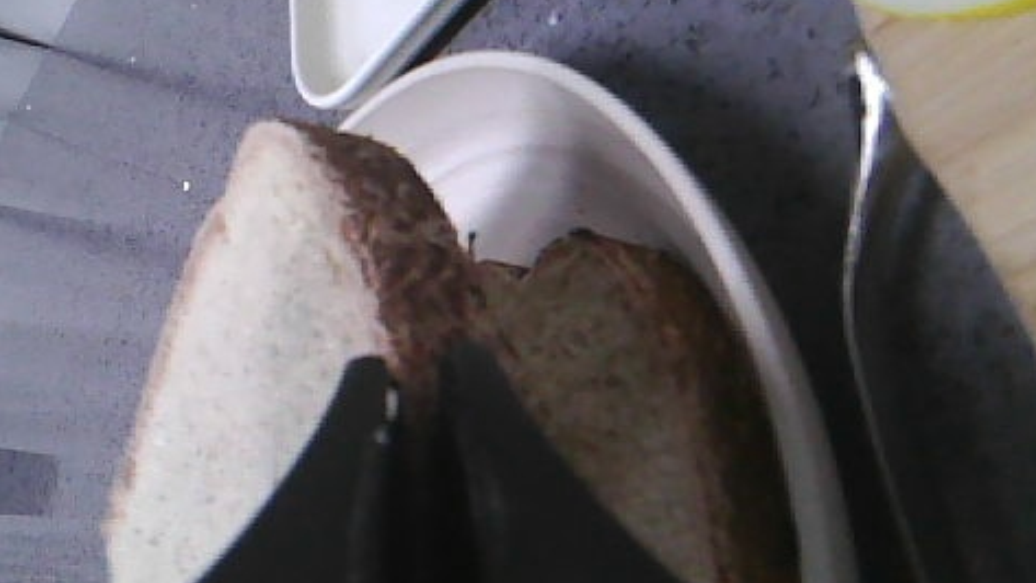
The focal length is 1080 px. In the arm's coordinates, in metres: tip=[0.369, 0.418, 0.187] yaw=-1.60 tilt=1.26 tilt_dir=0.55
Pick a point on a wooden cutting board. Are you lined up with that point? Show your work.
Wooden cutting board: pixel (1008, 101)
Spot straight below the gripper: (784, 490)
Gap right in the picture ≈ 0.044 m
Gap up in the picture ≈ 0.033 m
Picture right, in the arm's axes = (cos(yaw), sin(yaw)) = (cos(-1.60), sin(-1.60)) = (-0.029, -1.000)
Picture up, in the arm's axes = (-sin(yaw), cos(yaw)) = (1.000, -0.029)
Move = gap right × picture right + gap up × picture up = 0.044 × (-0.029, -1.000) + 0.033 × (1.000, -0.029) = (0.032, -0.045) m
New position = tip + move = (0.369, 0.418) + (0.032, -0.045) = (0.401, 0.373) m
Distance to move = √(0.032² + (-0.045)²) = 0.055 m
Lined up (within 0.02 m)? 0.055 ≥ 0.02, so no
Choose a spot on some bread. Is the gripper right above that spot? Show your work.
Bread: pixel (325, 259)
Spot straight below the gripper: (784, 490)
Gap right in the picture ≈ -0.024 m
Gap up in the picture ≈ 0.030 m
Picture right, in the arm's axes = (cos(yaw), sin(yaw)) = (cos(-1.60), sin(-1.60)) = (-0.029, -1.000)
Picture up, in the arm's axes = (-sin(yaw), cos(yaw)) = (1.000, -0.029)
Move = gap right × picture right + gap up × picture up = -0.024 × (-0.029, -1.000) + 0.030 × (1.000, -0.029) = (0.031, 0.023) m
New position = tip + move = (0.369, 0.418) + (0.031, 0.023) = (0.400, 0.441) m
Distance to move = √(0.031² + 0.023²) = 0.039 m
Lined up (within 0.02 m)? 0.039 ≥ 0.02, so no
